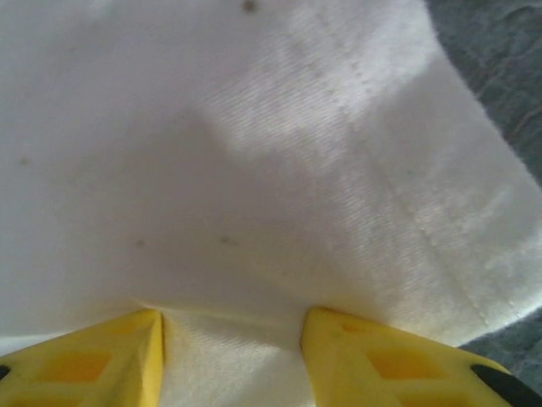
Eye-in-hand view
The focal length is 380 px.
Prompt: Is the pointing axis of your fingers within 2.3 cm of the white cloth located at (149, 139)? Write 1 for yes and 0 for no.
Response: 0

Prompt: Approach-axis distance from fingertips to the white cloth, please. A rough figure will do. Tell me briefly.
Response: 1 cm.

